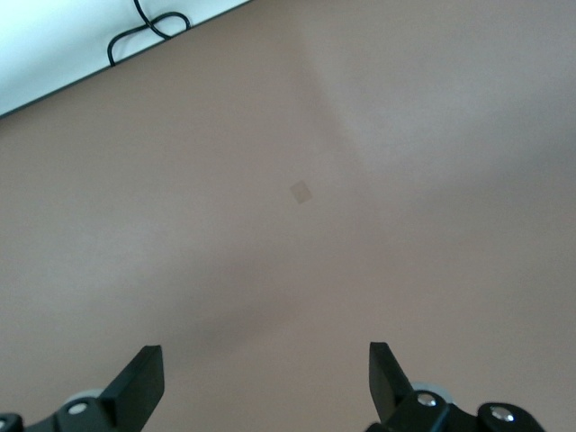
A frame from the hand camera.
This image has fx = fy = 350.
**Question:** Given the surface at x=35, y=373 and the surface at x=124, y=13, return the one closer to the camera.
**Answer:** The surface at x=124, y=13

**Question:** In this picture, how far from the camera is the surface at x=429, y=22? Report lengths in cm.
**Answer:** Around 50 cm

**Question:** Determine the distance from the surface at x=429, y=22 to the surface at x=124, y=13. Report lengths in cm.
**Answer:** Around 43 cm

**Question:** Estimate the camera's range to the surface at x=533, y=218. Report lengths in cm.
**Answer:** Around 52 cm

